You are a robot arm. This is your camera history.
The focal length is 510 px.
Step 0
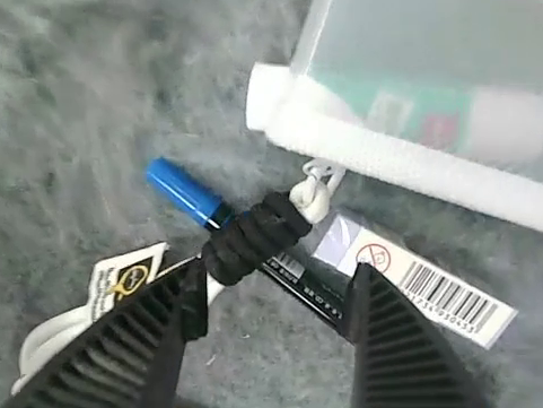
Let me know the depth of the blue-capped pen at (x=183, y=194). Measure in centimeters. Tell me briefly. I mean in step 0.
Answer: Close to 16.9cm.
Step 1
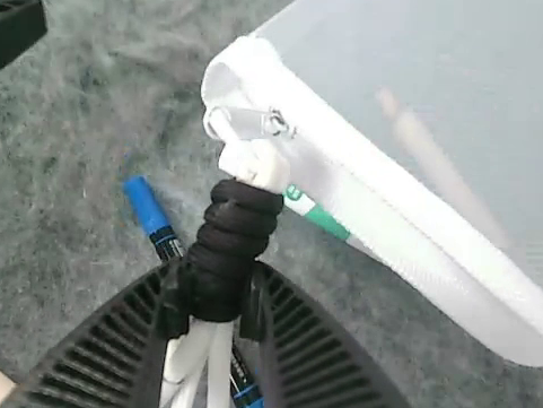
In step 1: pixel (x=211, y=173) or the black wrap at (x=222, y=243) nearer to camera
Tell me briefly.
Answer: It looks like the black wrap at (x=222, y=243) is nearer.
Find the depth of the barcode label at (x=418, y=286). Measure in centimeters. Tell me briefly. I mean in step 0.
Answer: Roughly 16.3cm.
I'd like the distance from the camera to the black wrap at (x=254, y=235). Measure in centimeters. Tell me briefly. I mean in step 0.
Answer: The depth is 16.0cm.
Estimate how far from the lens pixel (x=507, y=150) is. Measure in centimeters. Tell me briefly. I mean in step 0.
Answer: I'd say 15.6cm.
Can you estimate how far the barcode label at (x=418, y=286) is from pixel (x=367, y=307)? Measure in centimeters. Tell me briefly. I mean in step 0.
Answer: ~5.7cm
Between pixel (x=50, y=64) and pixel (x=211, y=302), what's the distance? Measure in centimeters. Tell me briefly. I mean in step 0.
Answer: Roughly 9.9cm.
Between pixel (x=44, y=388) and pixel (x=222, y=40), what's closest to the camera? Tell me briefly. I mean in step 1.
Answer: Pixel (x=44, y=388) is closest.
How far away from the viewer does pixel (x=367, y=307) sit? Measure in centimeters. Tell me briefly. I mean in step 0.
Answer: Maybe 11.2cm.
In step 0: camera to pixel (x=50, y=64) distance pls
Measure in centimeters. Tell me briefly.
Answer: Looks like 16.6cm.
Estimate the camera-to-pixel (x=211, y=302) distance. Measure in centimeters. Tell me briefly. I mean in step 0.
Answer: Close to 18.6cm.
